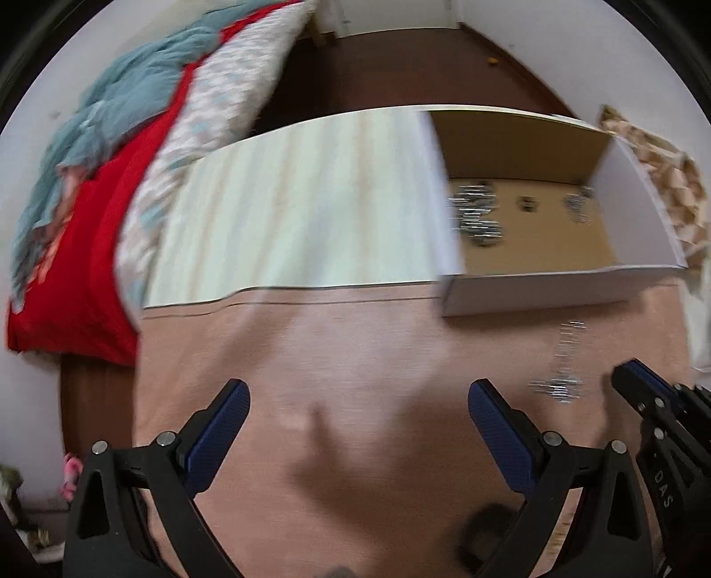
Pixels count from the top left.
Is pixel [321, 94] more remote from the camera than pixel [329, 239]?
yes
At which pixel can you see the striped pale sheet, and how far away, in mm?
[302, 200], 224 millimeters
Where along the depth axis is pixel [356, 343], counting from the camera?
About 179 millimeters.
